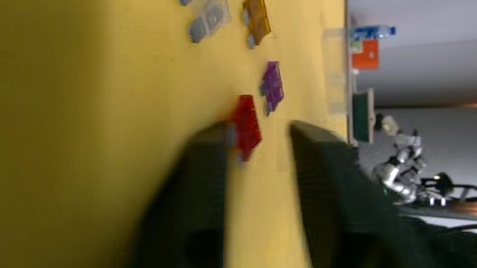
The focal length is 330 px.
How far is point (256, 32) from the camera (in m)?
0.13
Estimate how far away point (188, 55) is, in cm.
8.2
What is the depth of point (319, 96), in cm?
30.2
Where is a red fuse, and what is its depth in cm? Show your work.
Location: (246, 125)
Edges: (242, 95), (251, 153)
Size in pixels = √((251 - 242)² + (153 - 95)²) = 59 px
Actual size ≈ 1.9 cm
Depth = focal length × actual size / size in pixels = 330 × 1.9 / 59 = 10.6 cm
